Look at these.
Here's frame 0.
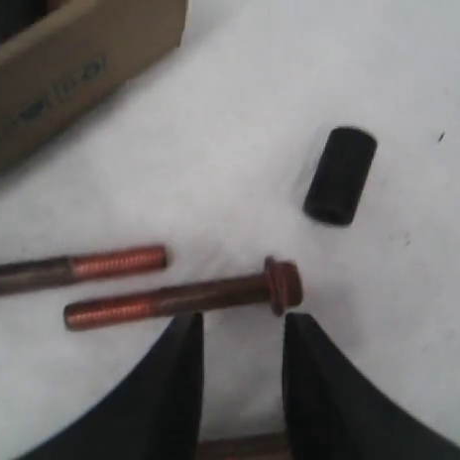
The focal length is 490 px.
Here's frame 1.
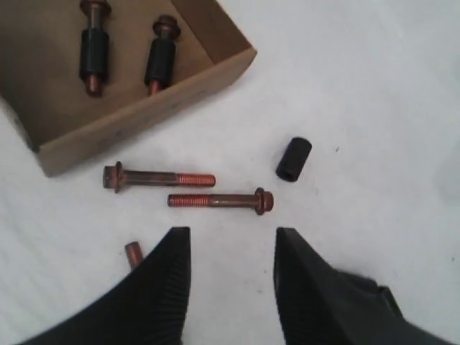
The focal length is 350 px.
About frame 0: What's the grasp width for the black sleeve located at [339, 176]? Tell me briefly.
The black sleeve located at [339, 176] is roughly 18 mm across.

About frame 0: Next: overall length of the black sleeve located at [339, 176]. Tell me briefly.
The estimate for the length of the black sleeve located at [339, 176] is 35 mm.

